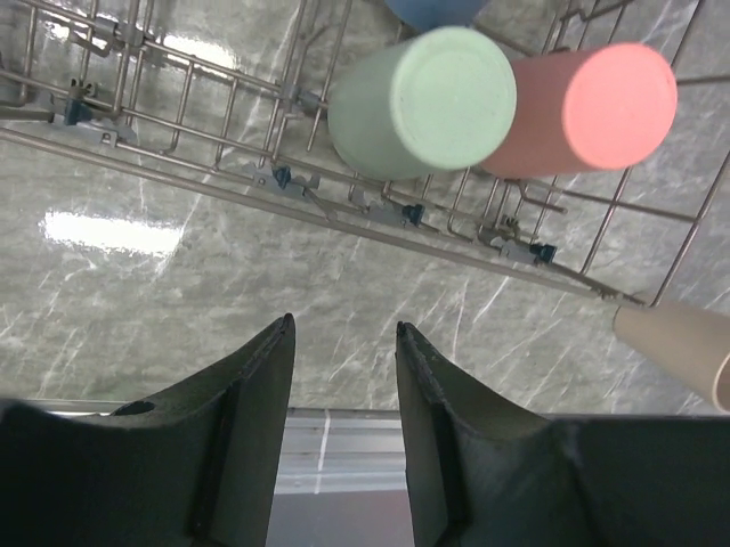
How far is point (356, 307) from where the picture was taken?
a) 0.410m
b) 1.540m
c) 0.795m
a
How far from the camera would you say point (221, 440) is?
a) 0.038m
b) 0.076m
b
So which is further, point (254, 390) or point (522, 328)?
a) point (254, 390)
b) point (522, 328)
b
Which of point (365, 278) and point (656, 264) is at the greater distance from the camera?
a) point (365, 278)
b) point (656, 264)
b
how far point (365, 278) from point (356, 307)
a) 0.011m
b) 0.028m
c) 0.018m
b
Is the separation between point (169, 263) and the camera under 0.2m?
a) Yes
b) No
b
What is the true 3D distance from point (221, 440) to point (656, 264)?
a) 0.942m
b) 0.551m
b
